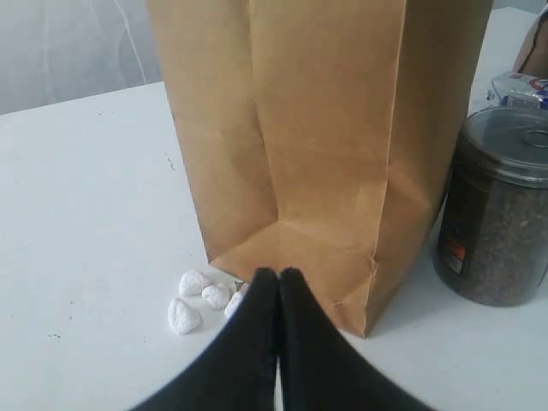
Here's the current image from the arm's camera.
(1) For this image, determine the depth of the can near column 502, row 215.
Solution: 254 mm
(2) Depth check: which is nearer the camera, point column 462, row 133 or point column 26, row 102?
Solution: Point column 462, row 133
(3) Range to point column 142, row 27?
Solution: 706 mm
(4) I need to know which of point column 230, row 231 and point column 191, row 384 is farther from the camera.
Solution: Point column 230, row 231
